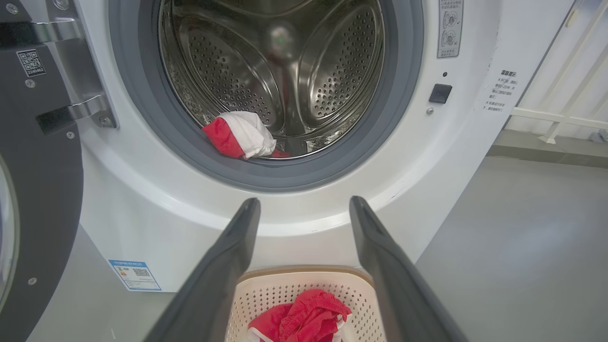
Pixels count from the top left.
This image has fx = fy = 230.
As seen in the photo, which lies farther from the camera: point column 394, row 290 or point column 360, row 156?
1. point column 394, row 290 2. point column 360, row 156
2
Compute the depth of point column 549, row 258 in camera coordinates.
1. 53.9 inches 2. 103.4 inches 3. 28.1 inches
3
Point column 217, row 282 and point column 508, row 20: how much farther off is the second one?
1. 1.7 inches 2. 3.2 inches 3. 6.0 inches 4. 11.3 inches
3
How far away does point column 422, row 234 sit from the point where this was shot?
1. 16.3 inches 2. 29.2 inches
1
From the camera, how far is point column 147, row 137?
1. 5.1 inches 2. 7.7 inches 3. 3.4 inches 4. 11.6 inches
4
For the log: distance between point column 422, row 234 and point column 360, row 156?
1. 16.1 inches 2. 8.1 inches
2
